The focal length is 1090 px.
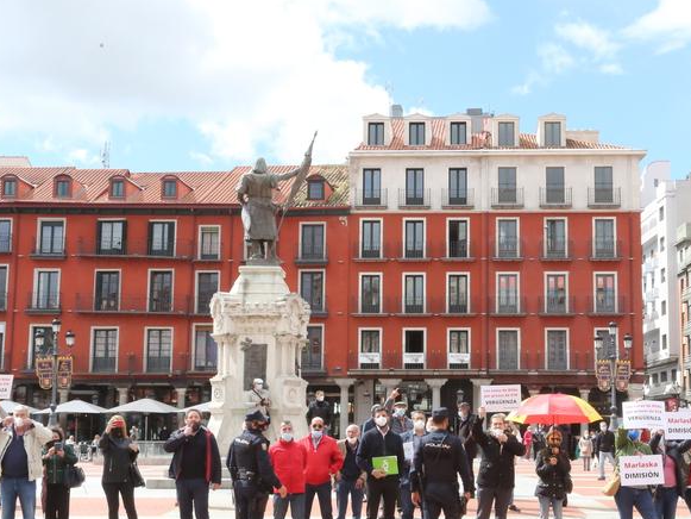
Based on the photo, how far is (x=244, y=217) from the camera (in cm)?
2591

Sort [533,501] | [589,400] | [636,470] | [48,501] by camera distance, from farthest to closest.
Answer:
[589,400] → [533,501] → [48,501] → [636,470]

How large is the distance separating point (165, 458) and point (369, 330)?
22.7 metres

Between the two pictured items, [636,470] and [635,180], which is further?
[635,180]

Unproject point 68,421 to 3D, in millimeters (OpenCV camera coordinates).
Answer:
(-14278, 8382, 56769)

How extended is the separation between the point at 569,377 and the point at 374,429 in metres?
42.3

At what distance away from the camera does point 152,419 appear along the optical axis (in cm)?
5738

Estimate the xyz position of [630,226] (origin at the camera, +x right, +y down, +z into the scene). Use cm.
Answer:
(1463, -168, 5542)

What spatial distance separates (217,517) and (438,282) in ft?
129

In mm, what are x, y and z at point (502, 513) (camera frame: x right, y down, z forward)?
(1872, 3029, 12896)

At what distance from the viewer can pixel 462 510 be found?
11.4 metres

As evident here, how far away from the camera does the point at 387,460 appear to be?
12824 millimetres

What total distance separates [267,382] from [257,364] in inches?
20.5

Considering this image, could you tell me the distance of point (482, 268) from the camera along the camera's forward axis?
56.0 m

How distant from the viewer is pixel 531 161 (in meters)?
56.8

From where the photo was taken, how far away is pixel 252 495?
38.3 feet

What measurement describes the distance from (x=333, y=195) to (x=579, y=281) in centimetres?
1378

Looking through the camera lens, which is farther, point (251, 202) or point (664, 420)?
point (251, 202)

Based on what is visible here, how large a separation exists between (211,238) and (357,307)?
8687 mm

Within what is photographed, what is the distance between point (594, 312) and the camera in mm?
54771

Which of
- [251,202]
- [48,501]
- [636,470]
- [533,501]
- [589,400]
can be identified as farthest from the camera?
[589,400]

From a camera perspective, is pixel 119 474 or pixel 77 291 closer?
pixel 119 474

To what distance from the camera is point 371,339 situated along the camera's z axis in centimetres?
5605
